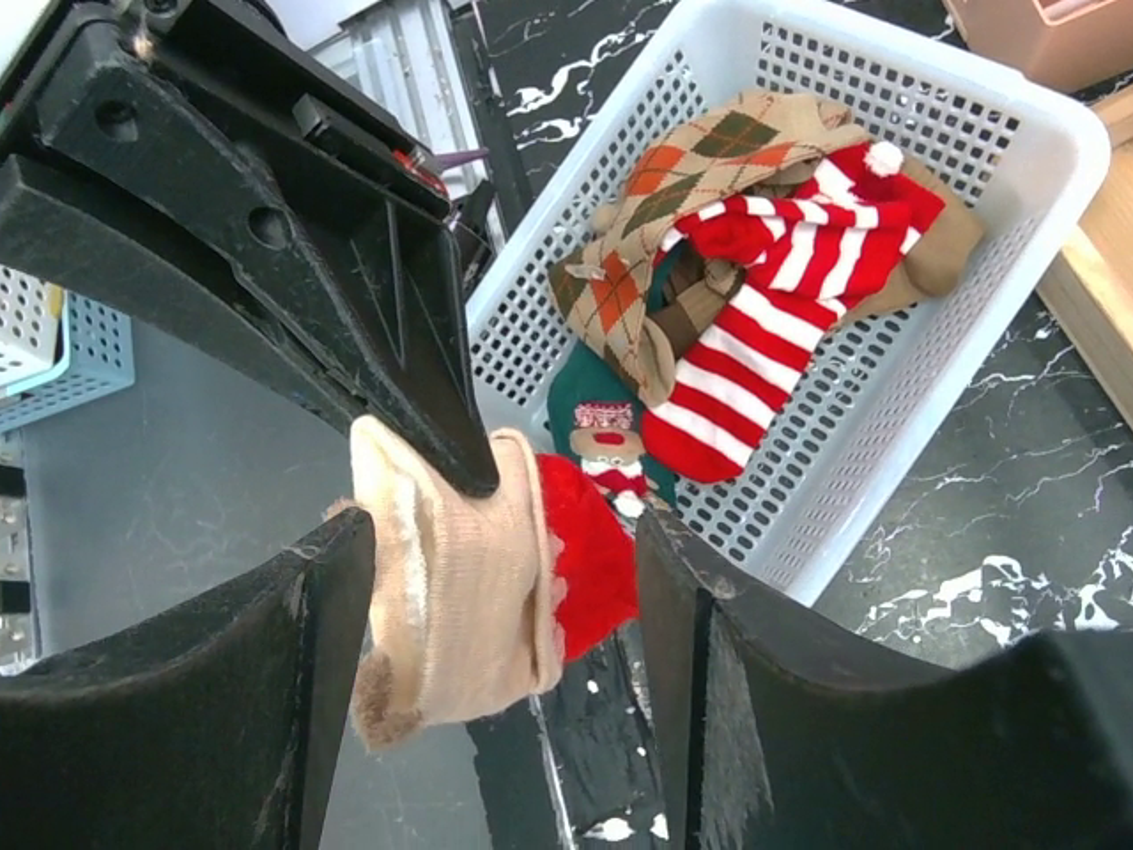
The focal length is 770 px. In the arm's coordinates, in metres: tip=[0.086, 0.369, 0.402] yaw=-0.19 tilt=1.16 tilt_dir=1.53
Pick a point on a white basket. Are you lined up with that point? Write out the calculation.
White basket: at (1011, 140)
Where the gripper would land if it went straight down: (705, 603)
Error right in the picture ≈ 0.194 m
Error up in the picture ≈ 0.246 m
Picture right, in the arm's axes = (cos(yaw), sin(yaw)) = (cos(-0.19), sin(-0.19)) = (0.982, -0.189)
Picture up, in the arm's axes = (-sin(yaw), cos(yaw)) = (0.189, 0.982)
Move = error right × picture right + error up × picture up = 0.194 × (0.982, -0.189) + 0.246 × (0.189, 0.982) = (0.237, 0.205) m
Target = tip + move = (0.086, 0.369) + (0.237, 0.205) = (0.323, 0.574) m
Length of the move = √(0.237² + 0.205²) = 0.313 m
Lined up (within 0.02 m)? 0.313 ≥ 0.02, so no
